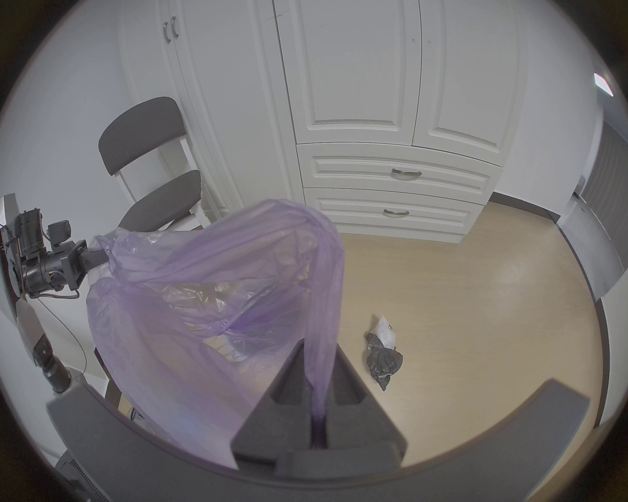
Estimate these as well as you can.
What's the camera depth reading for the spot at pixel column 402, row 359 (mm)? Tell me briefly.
373 mm.
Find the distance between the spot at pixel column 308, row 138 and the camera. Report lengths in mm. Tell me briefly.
Maybe 518 mm.
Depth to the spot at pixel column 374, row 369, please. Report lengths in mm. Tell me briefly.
It's about 397 mm away.
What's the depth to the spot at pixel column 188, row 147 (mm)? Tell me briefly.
590 mm, roughly.
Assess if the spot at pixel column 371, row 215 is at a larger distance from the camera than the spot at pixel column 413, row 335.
Yes
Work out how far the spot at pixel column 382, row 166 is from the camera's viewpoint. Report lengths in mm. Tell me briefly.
541 mm.
